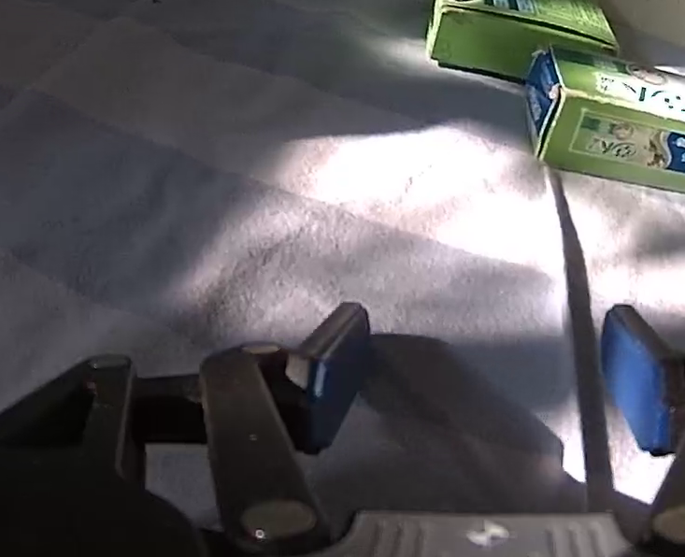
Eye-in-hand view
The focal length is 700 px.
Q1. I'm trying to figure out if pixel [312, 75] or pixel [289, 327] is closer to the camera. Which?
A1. Pixel [289, 327] is closest.

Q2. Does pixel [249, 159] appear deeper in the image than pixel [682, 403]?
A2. yes

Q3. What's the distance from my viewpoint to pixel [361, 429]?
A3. Depth: 15.6 cm.

